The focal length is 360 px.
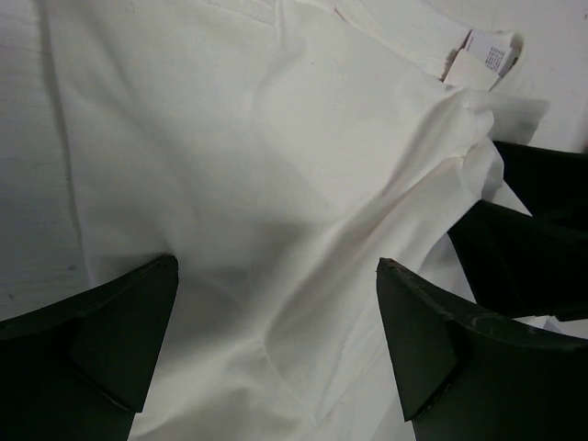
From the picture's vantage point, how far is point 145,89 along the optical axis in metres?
0.122

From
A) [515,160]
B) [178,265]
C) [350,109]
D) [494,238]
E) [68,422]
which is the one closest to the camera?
[68,422]

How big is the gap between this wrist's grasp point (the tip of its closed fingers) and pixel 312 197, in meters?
0.044

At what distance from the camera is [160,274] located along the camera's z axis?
13.3cm

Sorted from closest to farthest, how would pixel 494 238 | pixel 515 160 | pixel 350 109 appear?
pixel 350 109 → pixel 494 238 → pixel 515 160

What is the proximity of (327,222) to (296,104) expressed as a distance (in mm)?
61

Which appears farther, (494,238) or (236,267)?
(494,238)

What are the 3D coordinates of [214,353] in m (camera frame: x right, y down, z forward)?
(-0.035, 0.062, 0.174)

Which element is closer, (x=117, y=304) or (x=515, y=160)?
(x=117, y=304)

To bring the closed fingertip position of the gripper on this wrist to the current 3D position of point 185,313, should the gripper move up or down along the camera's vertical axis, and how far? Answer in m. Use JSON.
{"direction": "down", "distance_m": 0.023}

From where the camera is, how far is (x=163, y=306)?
0.136 meters

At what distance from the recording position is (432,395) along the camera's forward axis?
0.297 feet

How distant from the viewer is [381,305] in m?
0.141

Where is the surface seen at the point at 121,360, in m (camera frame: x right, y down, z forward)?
(-0.048, 0.039, 0.103)

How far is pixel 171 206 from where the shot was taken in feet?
0.459

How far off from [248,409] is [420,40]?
0.699ft

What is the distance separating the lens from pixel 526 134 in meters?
0.292

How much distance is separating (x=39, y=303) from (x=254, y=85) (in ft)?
0.376

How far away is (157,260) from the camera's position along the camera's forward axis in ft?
0.455

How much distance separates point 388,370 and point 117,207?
0.250m

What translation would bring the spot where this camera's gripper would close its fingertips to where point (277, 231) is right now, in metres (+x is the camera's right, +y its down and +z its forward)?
(0.001, -0.013, 0.024)

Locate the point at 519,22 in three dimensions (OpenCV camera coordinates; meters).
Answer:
(0.149, -0.129, 0.229)

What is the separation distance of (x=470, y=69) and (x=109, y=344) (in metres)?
0.239

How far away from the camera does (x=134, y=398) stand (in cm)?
11.2

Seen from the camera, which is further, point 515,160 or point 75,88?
point 515,160

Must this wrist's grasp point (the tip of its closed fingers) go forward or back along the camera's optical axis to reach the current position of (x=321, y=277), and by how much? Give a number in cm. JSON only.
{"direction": "forward", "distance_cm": 4.2}

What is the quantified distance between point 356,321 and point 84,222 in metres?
0.143
